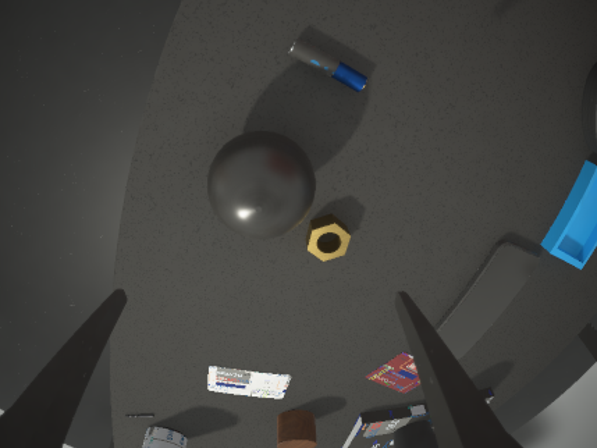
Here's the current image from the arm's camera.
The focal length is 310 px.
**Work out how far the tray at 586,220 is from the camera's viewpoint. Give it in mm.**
~222 millimetres

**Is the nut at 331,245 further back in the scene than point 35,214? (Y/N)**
N

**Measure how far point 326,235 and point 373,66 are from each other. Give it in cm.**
~11.4 centimetres

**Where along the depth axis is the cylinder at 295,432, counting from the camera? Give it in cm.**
~30.7 centimetres

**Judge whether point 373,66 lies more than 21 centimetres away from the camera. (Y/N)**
N

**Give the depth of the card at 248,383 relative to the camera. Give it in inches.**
~11.7 inches

